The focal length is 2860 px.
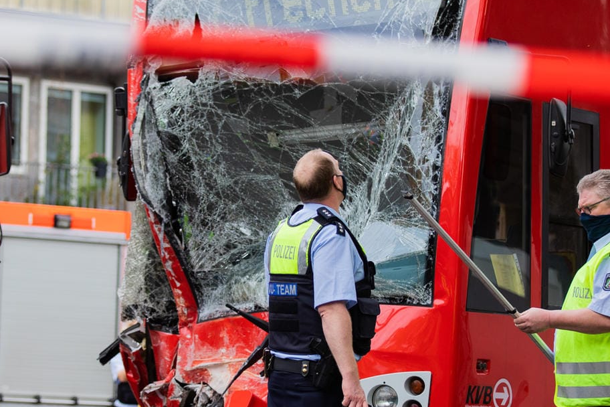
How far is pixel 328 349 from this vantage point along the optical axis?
1211 cm

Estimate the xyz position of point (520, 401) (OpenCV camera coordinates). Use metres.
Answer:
(1.07, 0.98, 14.25)

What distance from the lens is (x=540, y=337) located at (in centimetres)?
1431

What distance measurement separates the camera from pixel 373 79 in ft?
48.4

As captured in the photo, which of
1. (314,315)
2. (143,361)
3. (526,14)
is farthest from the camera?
(143,361)

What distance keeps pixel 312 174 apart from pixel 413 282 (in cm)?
166

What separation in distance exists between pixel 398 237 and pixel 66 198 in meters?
35.2

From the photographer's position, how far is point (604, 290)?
1265 centimetres

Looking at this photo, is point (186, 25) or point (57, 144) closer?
point (186, 25)

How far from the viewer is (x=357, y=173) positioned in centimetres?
1482

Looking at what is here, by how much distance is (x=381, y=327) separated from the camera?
13820 mm

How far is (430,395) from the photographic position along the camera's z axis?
13488mm

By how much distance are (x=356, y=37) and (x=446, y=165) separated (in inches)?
51.8

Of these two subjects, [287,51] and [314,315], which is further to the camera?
[287,51]

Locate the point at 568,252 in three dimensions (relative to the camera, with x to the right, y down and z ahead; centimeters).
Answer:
(138, 26, 1499)

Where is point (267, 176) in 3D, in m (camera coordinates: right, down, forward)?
(-0.20, -0.15, 15.65)

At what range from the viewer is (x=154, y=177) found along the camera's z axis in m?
16.6

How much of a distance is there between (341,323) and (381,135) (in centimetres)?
296

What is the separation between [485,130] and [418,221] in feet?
1.83

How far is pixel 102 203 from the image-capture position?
48.9 meters

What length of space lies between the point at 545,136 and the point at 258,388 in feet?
6.41

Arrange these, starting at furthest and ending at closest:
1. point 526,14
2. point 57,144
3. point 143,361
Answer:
point 57,144 → point 143,361 → point 526,14

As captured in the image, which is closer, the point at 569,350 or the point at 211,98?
the point at 569,350
